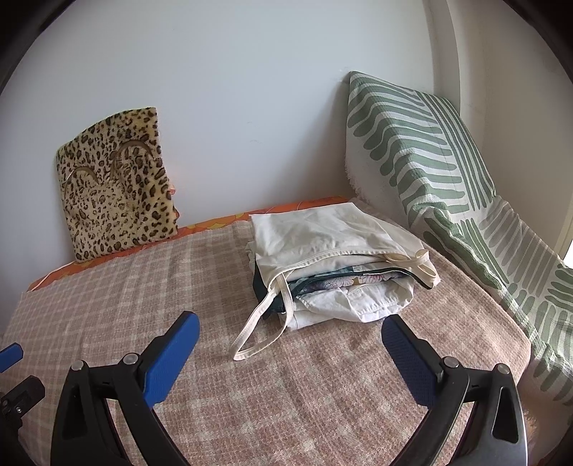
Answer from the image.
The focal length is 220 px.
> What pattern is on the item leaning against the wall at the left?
Leopard-like dark spots
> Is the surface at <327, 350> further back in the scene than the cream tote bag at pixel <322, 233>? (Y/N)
N
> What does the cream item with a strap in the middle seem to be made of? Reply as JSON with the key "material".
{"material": "fabric"}
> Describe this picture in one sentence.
A gripper reaches toward a crumpled cream cloth bag lying on a brown checked cover, with a patterned cushion against the wall on the left and a green-and-white cloth on the right.
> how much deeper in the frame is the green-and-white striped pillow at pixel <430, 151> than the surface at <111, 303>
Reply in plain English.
The green-and-white striped pillow at pixel <430, 151> sits deeper in the scene than the surface at <111, 303>, by 20.7 centimetres.
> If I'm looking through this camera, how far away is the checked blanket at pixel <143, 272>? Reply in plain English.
Seen from the camera, the checked blanket at pixel <143, 272> lies at a depth of 37.2 centimetres.
